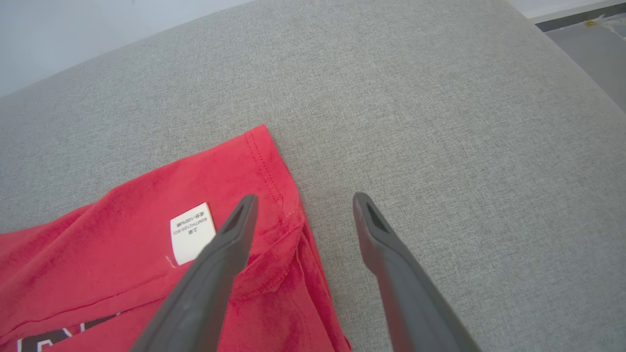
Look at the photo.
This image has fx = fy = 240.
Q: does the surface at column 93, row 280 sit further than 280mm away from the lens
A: nope
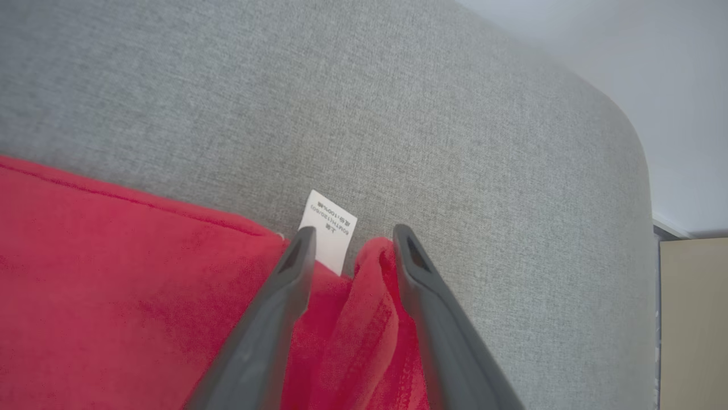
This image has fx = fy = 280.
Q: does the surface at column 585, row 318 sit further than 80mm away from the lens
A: yep
